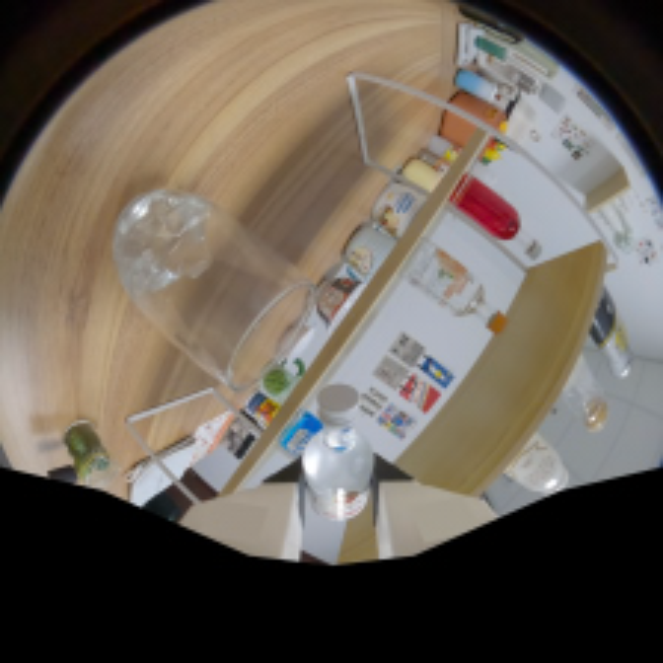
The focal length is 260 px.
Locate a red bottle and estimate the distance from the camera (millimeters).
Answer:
(486, 208), 171 millimeters

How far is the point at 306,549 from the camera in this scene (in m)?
2.206

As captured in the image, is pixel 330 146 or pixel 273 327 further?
pixel 330 146

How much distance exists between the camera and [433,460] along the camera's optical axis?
26.2 centimetres

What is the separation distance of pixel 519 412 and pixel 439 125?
2.467ft

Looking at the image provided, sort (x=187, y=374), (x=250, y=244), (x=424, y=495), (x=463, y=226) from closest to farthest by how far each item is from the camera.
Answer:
(x=424, y=495) → (x=250, y=244) → (x=187, y=374) → (x=463, y=226)

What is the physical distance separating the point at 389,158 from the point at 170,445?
27.77 inches

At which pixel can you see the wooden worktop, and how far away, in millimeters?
(223, 164), 161 millimeters

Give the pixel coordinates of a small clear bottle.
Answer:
(335, 463)

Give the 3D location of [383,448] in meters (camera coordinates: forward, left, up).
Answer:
(2.002, -0.435, -0.971)

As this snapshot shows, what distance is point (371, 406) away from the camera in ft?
6.581

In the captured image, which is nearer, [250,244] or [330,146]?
[250,244]

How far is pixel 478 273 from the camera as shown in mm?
1809

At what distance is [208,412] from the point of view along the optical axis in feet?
1.571

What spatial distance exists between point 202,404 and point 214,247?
0.420m

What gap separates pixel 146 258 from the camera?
90mm

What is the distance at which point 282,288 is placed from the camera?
93 millimetres

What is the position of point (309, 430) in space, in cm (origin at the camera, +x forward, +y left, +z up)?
(20.1, 1.8, -8.0)

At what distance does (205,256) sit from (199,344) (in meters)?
0.035

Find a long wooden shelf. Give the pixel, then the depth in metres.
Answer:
(406,250), 0.161 metres

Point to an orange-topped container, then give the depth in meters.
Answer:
[498, 324], 0.178 meters

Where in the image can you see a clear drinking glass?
(208,282)

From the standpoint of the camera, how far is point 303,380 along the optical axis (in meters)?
0.179
